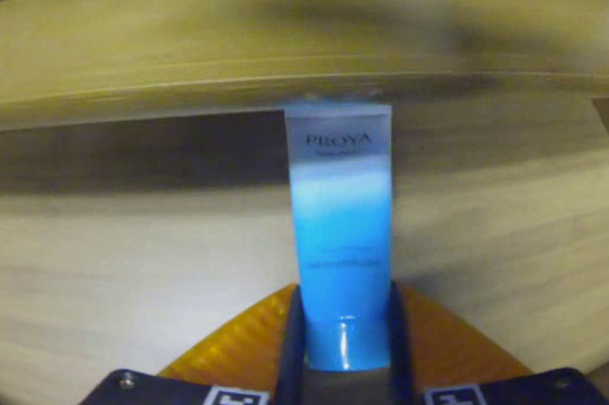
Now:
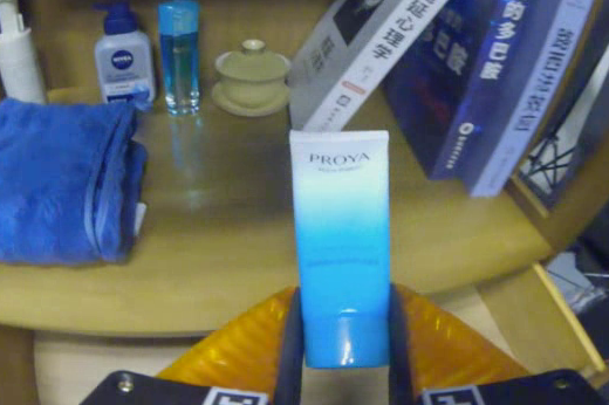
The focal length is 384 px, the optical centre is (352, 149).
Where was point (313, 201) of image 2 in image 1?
moved
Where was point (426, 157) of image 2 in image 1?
out of view
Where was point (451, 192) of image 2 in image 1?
out of view
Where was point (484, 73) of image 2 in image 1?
out of view
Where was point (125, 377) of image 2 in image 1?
on the gripper
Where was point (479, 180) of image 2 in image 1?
out of view
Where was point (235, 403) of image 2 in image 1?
on the gripper
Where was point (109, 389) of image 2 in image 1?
on the gripper
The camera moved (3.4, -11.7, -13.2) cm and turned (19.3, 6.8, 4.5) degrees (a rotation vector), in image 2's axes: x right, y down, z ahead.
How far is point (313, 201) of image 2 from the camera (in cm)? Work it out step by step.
Same point in image 1: it moved, so can't triangulate
Depth by eye ≈ 13.7 cm
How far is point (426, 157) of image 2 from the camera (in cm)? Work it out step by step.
Same point in image 1: out of view, so can't triangulate
Depth by eye ≈ 37.4 cm
